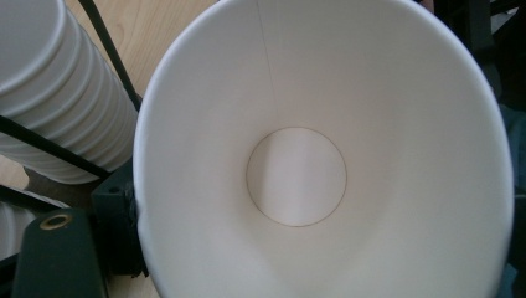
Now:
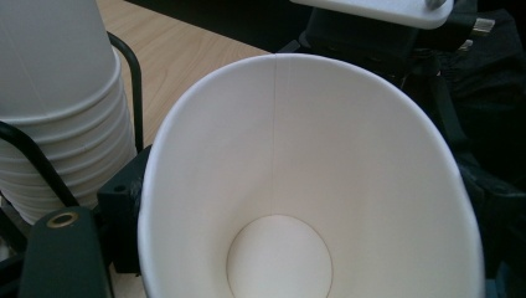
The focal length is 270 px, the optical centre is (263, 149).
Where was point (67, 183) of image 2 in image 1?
[63, 144]
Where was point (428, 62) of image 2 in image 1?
moved
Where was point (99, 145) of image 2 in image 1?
[79, 102]
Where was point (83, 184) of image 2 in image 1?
[81, 141]
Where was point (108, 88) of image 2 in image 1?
[59, 37]
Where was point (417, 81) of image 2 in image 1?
out of view
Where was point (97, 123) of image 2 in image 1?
[64, 80]
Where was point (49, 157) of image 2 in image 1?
[29, 126]
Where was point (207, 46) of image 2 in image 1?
out of view
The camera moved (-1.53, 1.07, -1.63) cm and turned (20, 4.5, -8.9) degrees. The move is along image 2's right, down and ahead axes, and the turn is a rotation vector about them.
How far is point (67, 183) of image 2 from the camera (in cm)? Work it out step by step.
Match in image 1: (63, 144)
Lens distortion: small
With the camera's turn undone = (63, 144) rotated by (-20, -4.5, 8.9) degrees = (16, 207)
Shift in x = 16 - 67 = -51 px
Pixels from centre = 16 - 263 = -247 px
Depth = (focal length · move right - pixels from centre · move ahead) / shift = (270 · (-1.53) - (-247) · (-1.63)) / (-51) = (-413.1 - 402.61) / (-51) = -815.71 / (-51) = 16.0 cm
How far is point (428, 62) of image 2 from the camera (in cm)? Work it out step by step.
Match in image 1: it moved, so can't triangulate
Depth by eye ≈ 13.5 cm
